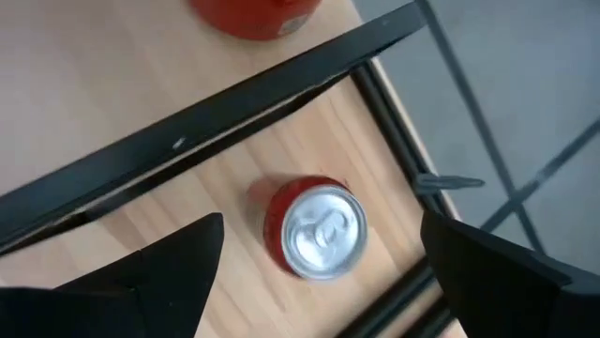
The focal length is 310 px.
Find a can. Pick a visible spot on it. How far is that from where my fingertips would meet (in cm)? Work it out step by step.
Where the fingertips would meet: pixel (328, 223), depth ≈ 10.9 cm
Can: pixel (315, 219), depth ≈ 17.8 cm
Ahead = object depth - fingertip depth = 17.8 - 10.9 = 6.9 cm
Right of the fingertips ≈ -0.1 cm
Down from the fingertips ≈ 0.9 cm
Total distance = sqrt(ahead^2 + right^2 + down^2) = sqrt(6.9^2 + (-0.1)^2 + 0.9^2) = 7.0 cm
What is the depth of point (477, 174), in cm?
144.7
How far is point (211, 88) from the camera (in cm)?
27.6
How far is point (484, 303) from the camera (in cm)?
7.7
